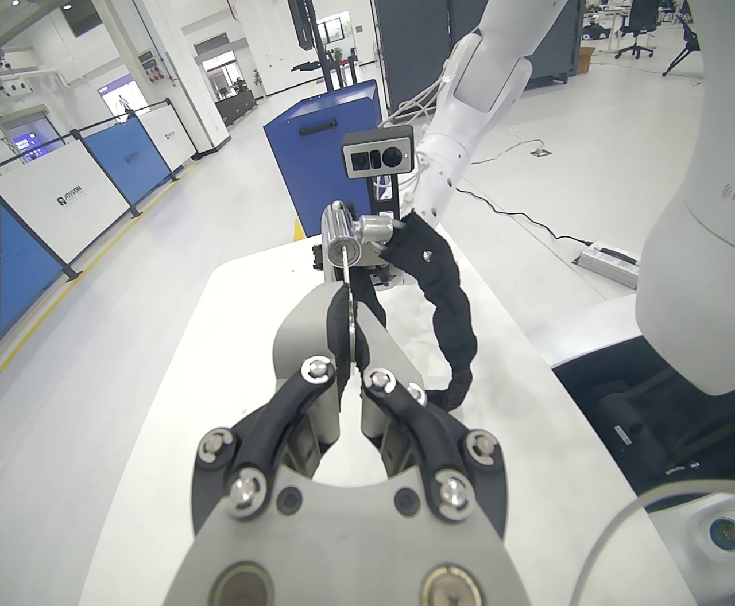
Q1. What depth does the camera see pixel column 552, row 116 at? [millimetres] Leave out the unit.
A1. 2614

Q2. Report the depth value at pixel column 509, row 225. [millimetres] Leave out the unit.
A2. 1594

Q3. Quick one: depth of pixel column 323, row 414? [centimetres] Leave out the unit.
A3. 8.6

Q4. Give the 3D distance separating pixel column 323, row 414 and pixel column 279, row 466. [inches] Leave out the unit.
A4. 0.9

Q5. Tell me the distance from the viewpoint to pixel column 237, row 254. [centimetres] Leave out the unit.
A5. 217.4

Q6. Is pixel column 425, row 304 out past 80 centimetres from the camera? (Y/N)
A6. N

